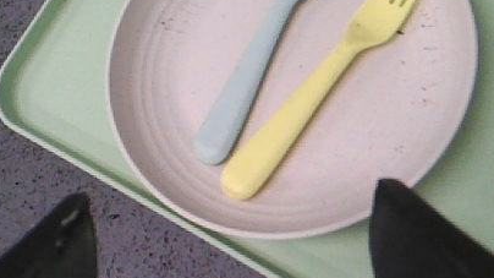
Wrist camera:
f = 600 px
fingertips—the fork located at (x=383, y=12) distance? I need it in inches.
10
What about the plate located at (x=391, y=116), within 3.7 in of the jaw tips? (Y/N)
N
